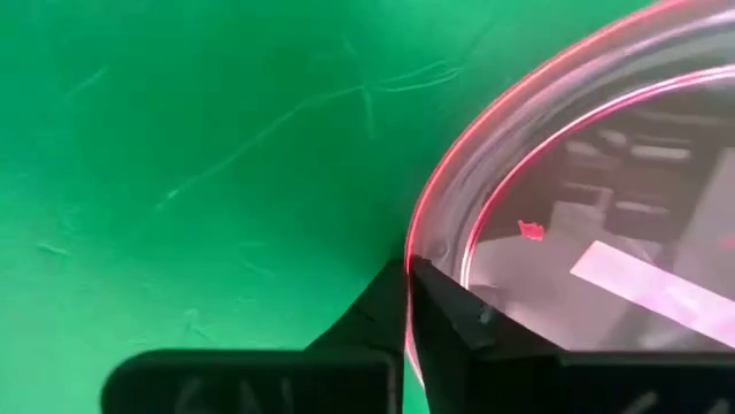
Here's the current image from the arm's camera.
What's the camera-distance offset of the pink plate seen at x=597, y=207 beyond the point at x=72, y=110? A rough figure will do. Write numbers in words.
Three centimetres

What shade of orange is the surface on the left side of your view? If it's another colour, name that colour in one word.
Green

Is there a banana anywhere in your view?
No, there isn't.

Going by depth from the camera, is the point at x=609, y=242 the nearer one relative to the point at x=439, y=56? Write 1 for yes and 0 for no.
0

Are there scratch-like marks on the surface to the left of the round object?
Yes, several thin pale lines can be seen on that surface.

